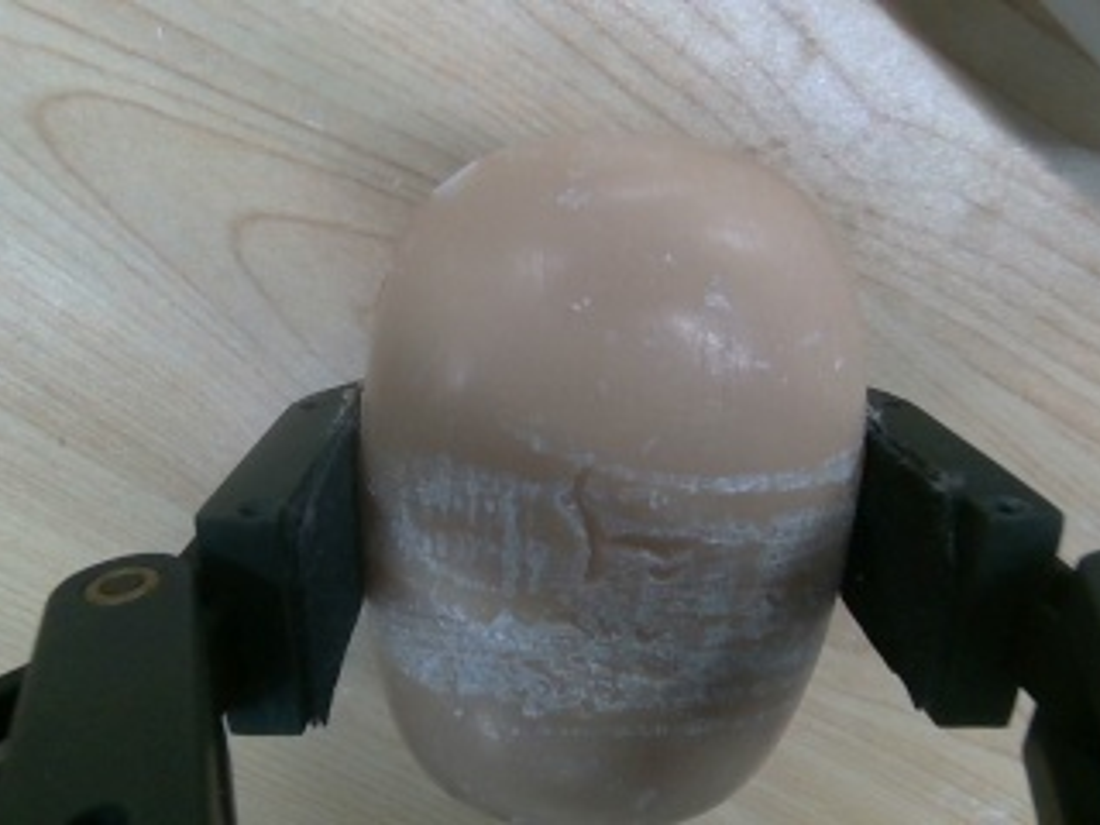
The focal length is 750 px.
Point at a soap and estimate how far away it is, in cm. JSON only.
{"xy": [610, 400], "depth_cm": 7.0}
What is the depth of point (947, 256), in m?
0.11
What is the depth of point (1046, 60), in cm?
9.9
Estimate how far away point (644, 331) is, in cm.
7.0
